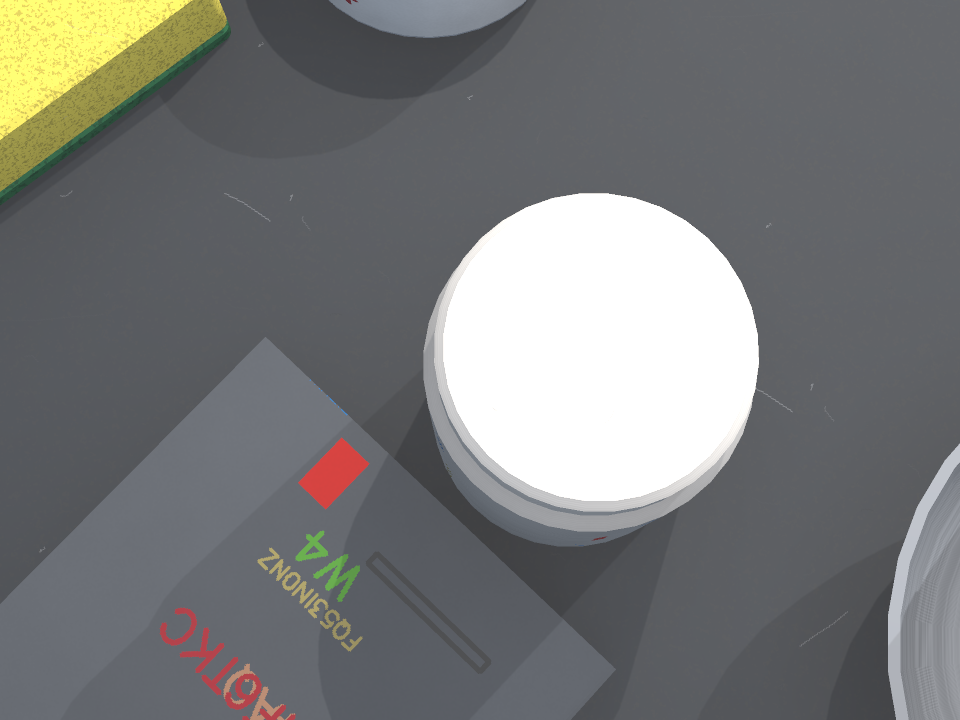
Point (9, 124) and the jar @ (589, 368): which is further from the camera? Return JSON. -> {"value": "point (9, 124)"}
Of the two, point (14, 255) and point (514, 394), which is closest to the camera? Return JSON. -> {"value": "point (514, 394)"}
How far into the scene is point (38, 689), counting from the camera? (Unit: centimetres) Return JSON. -> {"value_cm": 34.0}
